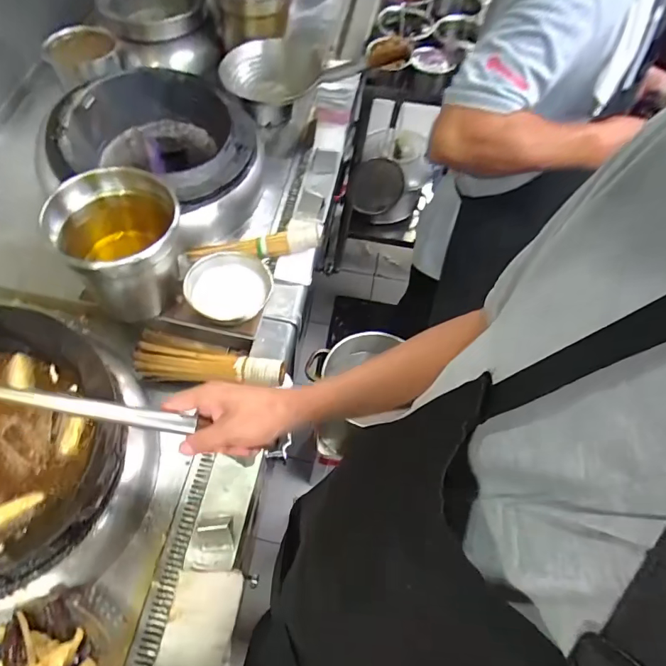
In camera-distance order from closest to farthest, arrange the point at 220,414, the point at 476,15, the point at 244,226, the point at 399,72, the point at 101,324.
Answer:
1. the point at 220,414
2. the point at 101,324
3. the point at 244,226
4. the point at 399,72
5. the point at 476,15

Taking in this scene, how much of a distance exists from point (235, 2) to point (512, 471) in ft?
5.06

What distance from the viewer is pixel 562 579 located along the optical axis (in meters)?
0.18

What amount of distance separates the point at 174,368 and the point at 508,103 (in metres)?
0.68

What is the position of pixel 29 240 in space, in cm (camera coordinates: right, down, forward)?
(-79.9, -23.7, 111.7)

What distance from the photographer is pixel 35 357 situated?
2.370 ft

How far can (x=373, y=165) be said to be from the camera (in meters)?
1.58

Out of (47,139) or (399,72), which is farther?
(399,72)

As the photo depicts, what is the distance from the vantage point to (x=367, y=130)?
72.86 inches

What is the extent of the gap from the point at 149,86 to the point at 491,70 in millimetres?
880

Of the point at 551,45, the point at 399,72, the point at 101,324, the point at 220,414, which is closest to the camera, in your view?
the point at 220,414

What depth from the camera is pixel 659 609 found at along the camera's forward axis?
0.15 metres

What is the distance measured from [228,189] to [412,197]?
3.161ft

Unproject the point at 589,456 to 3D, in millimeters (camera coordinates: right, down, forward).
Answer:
(108, 55, 202)

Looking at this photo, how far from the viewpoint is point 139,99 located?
3.936 ft

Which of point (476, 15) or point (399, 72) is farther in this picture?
point (476, 15)

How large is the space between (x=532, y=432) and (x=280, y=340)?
2.397ft

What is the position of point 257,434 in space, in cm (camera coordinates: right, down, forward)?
(-7.7, 10.3, 42.5)

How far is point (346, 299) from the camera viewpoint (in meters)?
2.02

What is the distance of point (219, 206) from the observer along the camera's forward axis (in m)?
1.07

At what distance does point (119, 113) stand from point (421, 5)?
36.38 inches

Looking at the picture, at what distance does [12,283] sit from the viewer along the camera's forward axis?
1.10 metres

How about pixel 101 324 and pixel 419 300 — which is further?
pixel 419 300
